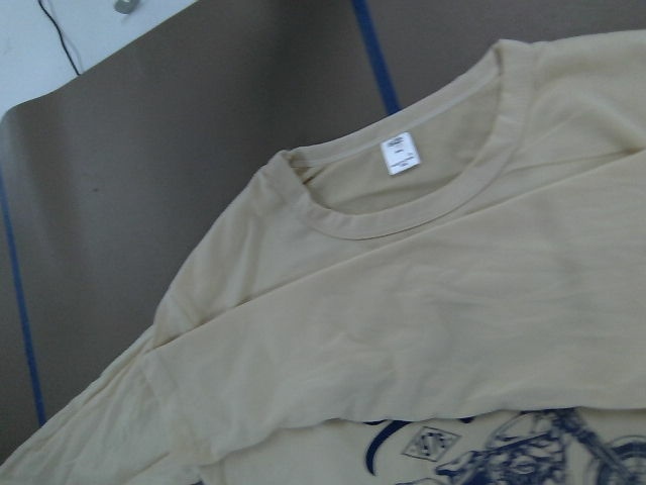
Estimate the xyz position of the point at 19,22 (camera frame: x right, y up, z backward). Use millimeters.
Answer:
(-422, 302, -642)

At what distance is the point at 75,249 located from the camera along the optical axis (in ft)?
1.437

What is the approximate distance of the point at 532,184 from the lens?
0.292m

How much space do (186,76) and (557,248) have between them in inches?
12.65

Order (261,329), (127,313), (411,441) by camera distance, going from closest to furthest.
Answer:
(411,441) < (261,329) < (127,313)

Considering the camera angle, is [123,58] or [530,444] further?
[123,58]

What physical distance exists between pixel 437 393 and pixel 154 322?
0.770 ft

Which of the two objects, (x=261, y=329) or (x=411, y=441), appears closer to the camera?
(x=411, y=441)

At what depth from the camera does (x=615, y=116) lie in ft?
0.908

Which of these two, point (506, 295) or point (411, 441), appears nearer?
point (506, 295)

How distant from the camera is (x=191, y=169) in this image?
0.394m

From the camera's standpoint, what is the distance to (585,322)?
27.2cm

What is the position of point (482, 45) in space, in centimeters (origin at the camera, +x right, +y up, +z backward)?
(10.6, 13.0, -31.2)

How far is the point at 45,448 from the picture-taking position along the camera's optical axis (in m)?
0.429

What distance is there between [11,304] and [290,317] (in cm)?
31.1

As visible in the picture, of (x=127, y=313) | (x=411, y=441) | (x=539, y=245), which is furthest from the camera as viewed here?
(x=127, y=313)

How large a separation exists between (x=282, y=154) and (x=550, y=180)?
186 millimetres

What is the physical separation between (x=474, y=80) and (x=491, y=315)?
0.155 m

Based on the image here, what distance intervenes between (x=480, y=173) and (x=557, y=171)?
0.045 metres

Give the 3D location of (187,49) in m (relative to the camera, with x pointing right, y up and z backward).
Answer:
(-0.119, 0.166, -0.404)

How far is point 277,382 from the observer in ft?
1.132

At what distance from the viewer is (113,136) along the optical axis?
429 mm

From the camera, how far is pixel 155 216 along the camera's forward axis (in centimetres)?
40.6
